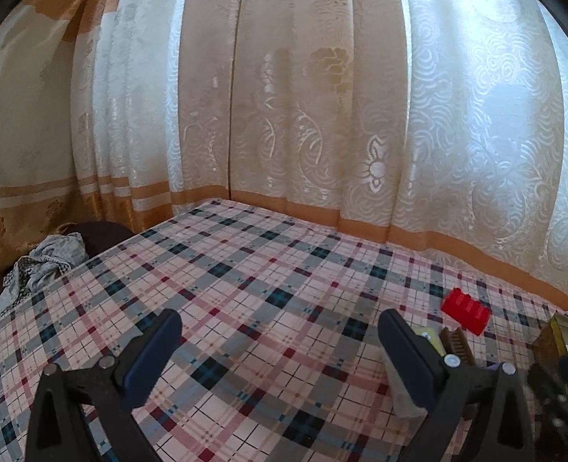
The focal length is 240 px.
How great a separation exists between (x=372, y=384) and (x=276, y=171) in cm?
34.6

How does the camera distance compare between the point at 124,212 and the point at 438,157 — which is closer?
the point at 438,157

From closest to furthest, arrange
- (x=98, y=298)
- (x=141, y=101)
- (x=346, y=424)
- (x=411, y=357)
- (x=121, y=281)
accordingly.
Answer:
(x=411, y=357), (x=346, y=424), (x=98, y=298), (x=121, y=281), (x=141, y=101)

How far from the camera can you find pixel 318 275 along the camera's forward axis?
0.27 m

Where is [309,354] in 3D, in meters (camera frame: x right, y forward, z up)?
(0.021, 0.176, -0.101)

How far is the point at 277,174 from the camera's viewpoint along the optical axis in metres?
0.40

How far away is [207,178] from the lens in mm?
470

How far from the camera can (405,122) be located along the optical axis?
25.5 centimetres

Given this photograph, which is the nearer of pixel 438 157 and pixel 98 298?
pixel 98 298

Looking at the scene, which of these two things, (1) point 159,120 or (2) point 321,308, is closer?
(2) point 321,308

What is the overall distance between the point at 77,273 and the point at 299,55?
44.8 cm

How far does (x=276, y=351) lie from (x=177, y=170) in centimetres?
43.1

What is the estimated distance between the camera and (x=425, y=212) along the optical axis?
0.30 m

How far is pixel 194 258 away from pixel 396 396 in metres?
0.27

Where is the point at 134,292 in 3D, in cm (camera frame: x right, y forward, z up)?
(-16.6, 21.9, -6.7)

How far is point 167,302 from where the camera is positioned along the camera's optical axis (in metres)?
0.21

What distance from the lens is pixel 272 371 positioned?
15.9 cm

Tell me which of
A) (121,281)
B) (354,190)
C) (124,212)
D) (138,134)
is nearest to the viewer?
(121,281)

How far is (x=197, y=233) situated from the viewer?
349 millimetres

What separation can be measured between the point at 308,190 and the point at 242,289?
0.691 feet

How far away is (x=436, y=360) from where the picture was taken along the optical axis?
0.06 m

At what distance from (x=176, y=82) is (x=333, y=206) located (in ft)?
1.27

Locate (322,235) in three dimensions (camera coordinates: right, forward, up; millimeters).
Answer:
(59, 361, -7)
